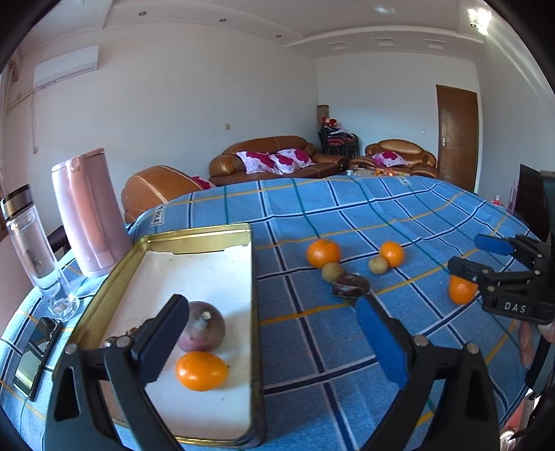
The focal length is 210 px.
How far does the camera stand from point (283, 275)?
0.921ft

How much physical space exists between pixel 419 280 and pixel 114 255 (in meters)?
0.501

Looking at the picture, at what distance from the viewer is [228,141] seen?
270.7cm

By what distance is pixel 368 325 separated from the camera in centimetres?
8.8

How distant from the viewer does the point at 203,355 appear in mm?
141

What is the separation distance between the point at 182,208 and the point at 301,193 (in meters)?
0.256

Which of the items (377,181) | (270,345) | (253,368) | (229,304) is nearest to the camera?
(253,368)

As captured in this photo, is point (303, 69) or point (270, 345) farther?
point (303, 69)

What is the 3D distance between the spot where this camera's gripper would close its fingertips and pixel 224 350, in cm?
9.6

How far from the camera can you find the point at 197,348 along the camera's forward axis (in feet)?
0.498

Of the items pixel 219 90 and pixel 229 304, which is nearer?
pixel 229 304

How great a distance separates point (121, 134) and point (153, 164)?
55.5 cm

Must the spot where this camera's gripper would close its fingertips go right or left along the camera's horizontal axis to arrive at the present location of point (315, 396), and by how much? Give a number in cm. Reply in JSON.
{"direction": "right", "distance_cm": 3.6}

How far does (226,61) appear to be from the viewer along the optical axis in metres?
2.204

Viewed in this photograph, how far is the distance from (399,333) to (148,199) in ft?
4.745

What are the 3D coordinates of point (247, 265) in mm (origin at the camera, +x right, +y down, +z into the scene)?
(-33, 40, 298)

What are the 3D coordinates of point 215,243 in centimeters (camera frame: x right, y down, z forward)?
(-8.9, 0.9, 32.9)

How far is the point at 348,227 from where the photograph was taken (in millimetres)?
378

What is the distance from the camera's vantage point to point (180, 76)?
1.873m

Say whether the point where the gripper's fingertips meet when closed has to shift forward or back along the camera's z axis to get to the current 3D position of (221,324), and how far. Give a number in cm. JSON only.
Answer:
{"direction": "forward", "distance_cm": 4.1}

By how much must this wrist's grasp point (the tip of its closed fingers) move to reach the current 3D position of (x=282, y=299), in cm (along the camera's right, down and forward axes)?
(1.3, 3.8, 10.9)

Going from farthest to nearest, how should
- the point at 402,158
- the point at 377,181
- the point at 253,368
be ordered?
the point at 402,158 > the point at 377,181 > the point at 253,368

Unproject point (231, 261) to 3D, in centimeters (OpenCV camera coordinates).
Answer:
(-5.9, 3.6, 30.9)

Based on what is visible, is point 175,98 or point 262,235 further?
point 175,98

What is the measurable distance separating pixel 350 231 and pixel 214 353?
301mm

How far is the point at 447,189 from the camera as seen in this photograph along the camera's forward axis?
0.416 m

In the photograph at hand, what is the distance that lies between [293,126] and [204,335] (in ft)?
13.109
